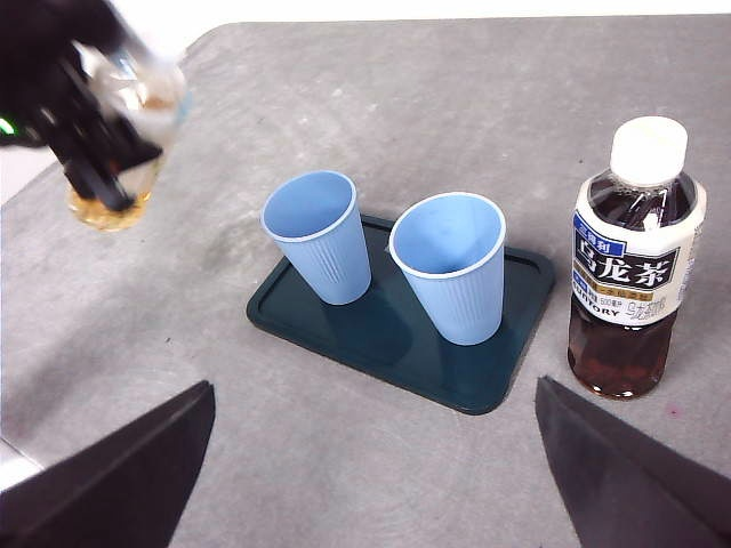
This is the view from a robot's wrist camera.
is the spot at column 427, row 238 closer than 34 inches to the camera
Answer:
yes
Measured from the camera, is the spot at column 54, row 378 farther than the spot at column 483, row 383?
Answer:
yes
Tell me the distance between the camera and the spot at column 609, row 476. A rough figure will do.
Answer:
~4 inches
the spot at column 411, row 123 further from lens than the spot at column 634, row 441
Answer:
yes
